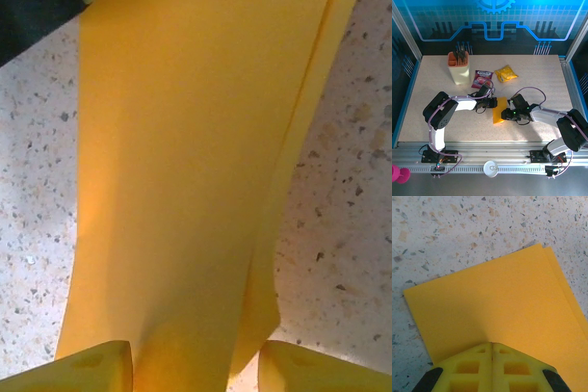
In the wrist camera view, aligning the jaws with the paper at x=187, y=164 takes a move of 0.2 centimetres left and 3.4 centimetres up.
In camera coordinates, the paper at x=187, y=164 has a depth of 11.0 centimetres.
